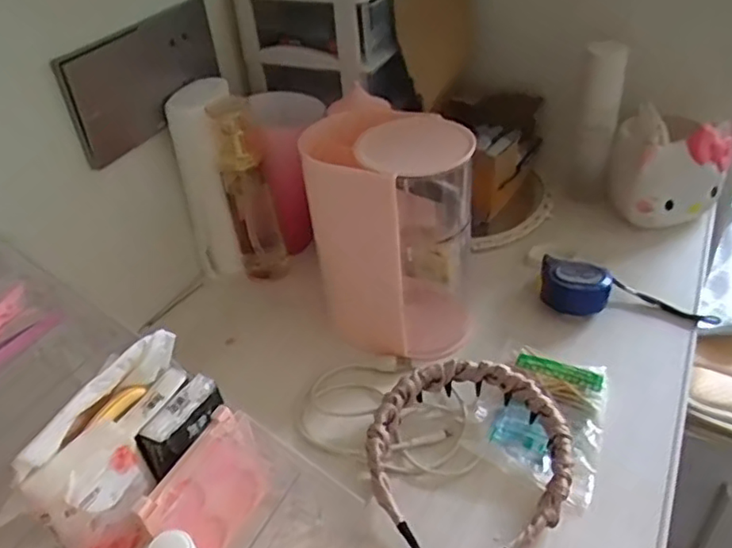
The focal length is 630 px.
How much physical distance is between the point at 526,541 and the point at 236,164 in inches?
14.96

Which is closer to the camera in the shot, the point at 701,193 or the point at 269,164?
the point at 269,164

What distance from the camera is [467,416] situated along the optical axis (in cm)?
47.5

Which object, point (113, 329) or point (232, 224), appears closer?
point (113, 329)

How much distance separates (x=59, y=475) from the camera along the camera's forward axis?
0.301m

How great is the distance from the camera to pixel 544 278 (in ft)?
1.814

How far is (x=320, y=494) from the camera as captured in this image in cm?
41.6

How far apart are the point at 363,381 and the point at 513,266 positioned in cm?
21.1

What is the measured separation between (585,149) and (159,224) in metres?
0.448

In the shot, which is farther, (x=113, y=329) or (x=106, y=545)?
(x=113, y=329)

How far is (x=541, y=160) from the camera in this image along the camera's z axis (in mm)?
705

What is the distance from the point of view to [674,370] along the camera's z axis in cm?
52.1

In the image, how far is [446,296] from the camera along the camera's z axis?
0.543 m

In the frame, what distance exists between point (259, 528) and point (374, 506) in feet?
0.255

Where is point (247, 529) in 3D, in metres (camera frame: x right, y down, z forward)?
(-0.080, 0.171, 0.416)

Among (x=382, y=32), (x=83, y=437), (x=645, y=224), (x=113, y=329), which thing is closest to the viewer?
(x=83, y=437)

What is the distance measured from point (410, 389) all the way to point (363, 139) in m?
0.186

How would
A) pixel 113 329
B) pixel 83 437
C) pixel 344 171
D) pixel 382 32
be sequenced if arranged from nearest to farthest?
1. pixel 83 437
2. pixel 113 329
3. pixel 344 171
4. pixel 382 32

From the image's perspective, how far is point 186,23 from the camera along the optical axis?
1.836 feet

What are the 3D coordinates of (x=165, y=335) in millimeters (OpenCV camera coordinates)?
(-115, 35, 355)

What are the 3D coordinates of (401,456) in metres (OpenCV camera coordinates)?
(0.026, 0.132, 0.450)

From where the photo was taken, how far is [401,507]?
0.406 m

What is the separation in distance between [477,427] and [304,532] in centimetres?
14.7
